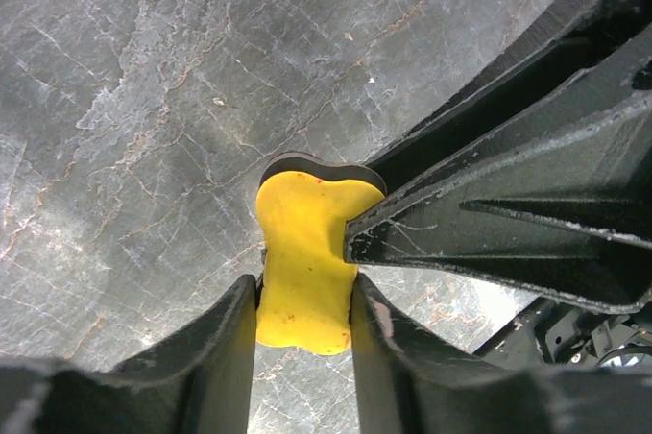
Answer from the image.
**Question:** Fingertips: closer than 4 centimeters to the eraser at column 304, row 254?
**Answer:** Yes.

